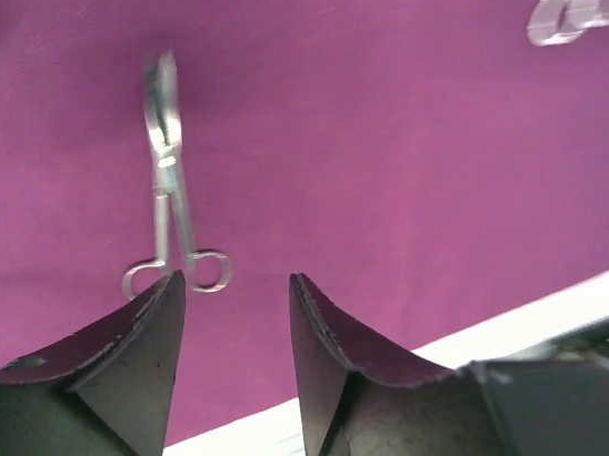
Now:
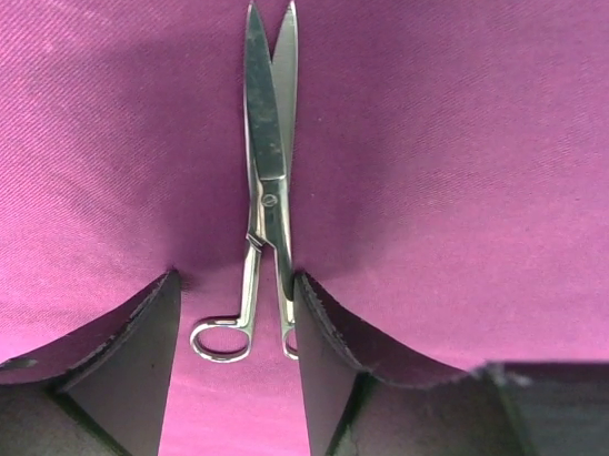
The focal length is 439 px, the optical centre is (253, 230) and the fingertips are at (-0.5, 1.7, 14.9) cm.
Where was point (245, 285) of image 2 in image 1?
[157, 228]
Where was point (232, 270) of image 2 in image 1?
[148, 218]
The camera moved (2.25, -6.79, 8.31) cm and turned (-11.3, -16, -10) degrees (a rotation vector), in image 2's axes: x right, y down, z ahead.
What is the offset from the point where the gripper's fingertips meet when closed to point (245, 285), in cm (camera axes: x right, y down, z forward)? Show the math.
In image 1: (157, 228)
Lens distortion: small
Without the rotation = (157, 228) rotated by (11.3, 16, 10) degrees = (290, 135)
Parallax in y = 135 − 285 = -150 px
Pixels from centre = 135 − 230 = -95 px
Depth = (focal length × move down − pixels from centre × move ahead) ÷ parallax = (439 × (-6.79) − (-95) × 8.31) ÷ (-150) = (-2980.81 − (-789.45)) ÷ (-150) = -2191.36 ÷ (-150) = 14.6 cm
Right of the camera = (x − centre x) × depth ÷ focal length = (245 − 253) × 14.6 ÷ 439 = -0.3 cm
Down from the camera = (y − centre y) × depth ÷ focal length = (285 − 230) × 14.6 ÷ 439 = 1.8 cm
From the fingertips = (right, down, depth) − fingertips = (-0.3, 1.8, 14.6) − (-0.5, 1.7, 14.9) = (0.2, 0.1, -0.3) cm
Is that point where the fingertips would close? yes
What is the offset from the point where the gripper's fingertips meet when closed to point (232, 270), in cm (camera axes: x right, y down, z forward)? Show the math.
In image 1: (148, 218)
Lens distortion: small
Without the rotation = (148, 218) rotated by (11.3, 16, 10) degrees = (282, 124)
Parallax in y = 124 − 270 = -146 px
Pixels from centre = 124 − 230 = -106 px
Depth = (focal length × move down − pixels from centre × move ahead) ÷ parallax = (439 × (-6.79) − (-106) × 8.31) ÷ (-146) = (-2980.81 − (-880.86)) ÷ (-146) = -2099.95 ÷ (-146) = 14.4 cm
Right of the camera = (x − centre x) × depth ÷ focal length = (232 − 253) × 14.4 ÷ 439 = -0.7 cm
Down from the camera = (y − centre y) × depth ÷ focal length = (270 − 230) × 14.4 ÷ 439 = 1.3 cm
From the fingertips = (right, down, depth) − fingertips = (-0.7, 1.3, 14.4) − (-0.5, 1.7, 14.9) = (-0.2, -0.4, -0.5) cm
Is that point where the fingertips would close? yes
